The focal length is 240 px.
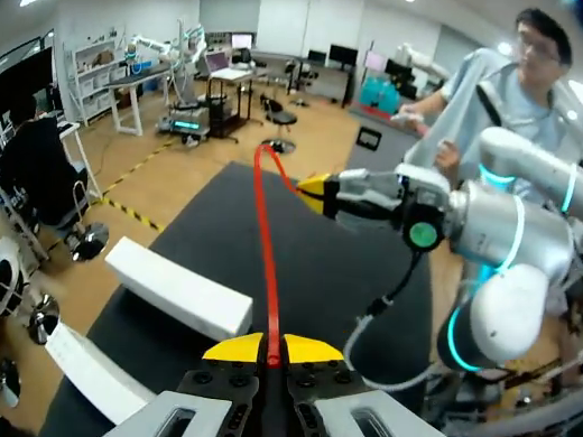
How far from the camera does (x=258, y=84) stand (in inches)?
165.68

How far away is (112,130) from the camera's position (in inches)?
99.98

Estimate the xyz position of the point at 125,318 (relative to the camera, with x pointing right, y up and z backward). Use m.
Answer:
(-0.328, -0.195, -0.354)

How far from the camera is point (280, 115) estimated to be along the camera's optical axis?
2119mm

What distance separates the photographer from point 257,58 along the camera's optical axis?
4017 mm

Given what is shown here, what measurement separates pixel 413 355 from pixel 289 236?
0.401m

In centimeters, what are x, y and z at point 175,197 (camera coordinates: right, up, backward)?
(-91.0, 17.4, -171.7)

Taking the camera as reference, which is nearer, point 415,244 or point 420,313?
point 415,244

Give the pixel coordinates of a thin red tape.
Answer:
(266,248)

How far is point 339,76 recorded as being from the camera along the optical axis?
12.785 ft

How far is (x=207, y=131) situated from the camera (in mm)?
2435

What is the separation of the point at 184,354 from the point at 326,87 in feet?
15.718

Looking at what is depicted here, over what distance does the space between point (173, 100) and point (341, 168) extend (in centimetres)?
298.1

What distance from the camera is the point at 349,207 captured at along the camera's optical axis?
27.7cm

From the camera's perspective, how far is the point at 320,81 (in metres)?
4.071

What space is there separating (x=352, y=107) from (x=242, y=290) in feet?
4.957

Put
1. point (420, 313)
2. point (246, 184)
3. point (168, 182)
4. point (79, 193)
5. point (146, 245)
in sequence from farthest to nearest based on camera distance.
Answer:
point (168, 182) → point (146, 245) → point (79, 193) → point (246, 184) → point (420, 313)

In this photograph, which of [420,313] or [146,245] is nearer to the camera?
[420,313]
